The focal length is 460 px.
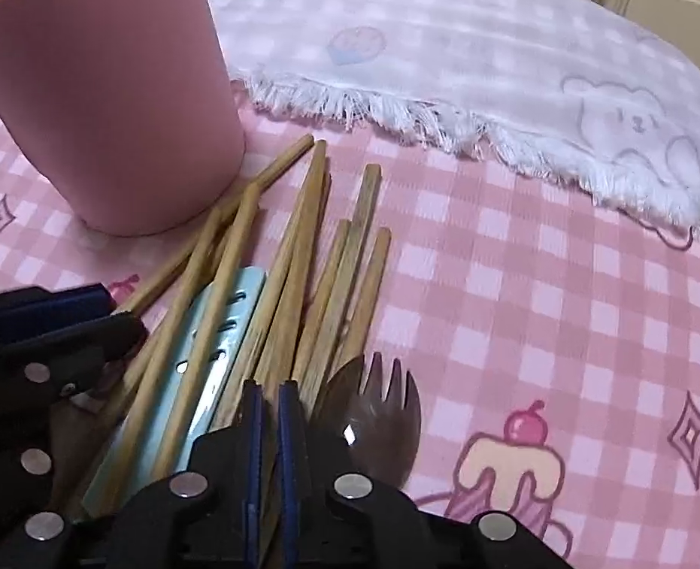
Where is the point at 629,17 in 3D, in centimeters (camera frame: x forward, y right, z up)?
(49.9, 42.5, 37.2)

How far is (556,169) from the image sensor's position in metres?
0.172

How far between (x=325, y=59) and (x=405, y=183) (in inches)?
3.17

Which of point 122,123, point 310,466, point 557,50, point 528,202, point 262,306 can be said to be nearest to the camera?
point 310,466

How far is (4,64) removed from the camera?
3.32 inches

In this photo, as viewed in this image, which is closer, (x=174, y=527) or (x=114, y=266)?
(x=174, y=527)

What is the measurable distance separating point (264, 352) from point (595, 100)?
193mm

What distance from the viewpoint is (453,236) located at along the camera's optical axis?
16.3 centimetres

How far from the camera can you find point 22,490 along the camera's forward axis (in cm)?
7.2

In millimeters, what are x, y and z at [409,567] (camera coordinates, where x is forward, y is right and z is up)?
(60, 11, -42)

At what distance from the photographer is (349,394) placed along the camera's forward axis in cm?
13.5

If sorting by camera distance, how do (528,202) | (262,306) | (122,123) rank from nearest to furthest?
(122,123), (262,306), (528,202)

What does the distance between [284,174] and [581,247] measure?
4.65 inches

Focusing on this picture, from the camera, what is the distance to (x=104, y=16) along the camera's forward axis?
88mm

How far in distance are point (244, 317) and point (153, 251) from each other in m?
0.047

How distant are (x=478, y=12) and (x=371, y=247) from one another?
169 mm

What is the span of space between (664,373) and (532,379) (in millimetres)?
57

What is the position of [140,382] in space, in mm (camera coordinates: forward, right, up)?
(138, -67, -32)

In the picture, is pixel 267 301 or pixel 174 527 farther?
pixel 267 301

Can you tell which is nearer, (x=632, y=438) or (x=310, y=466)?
(x=310, y=466)

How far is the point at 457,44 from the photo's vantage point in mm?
209

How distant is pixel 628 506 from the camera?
120mm

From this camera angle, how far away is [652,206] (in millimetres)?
166
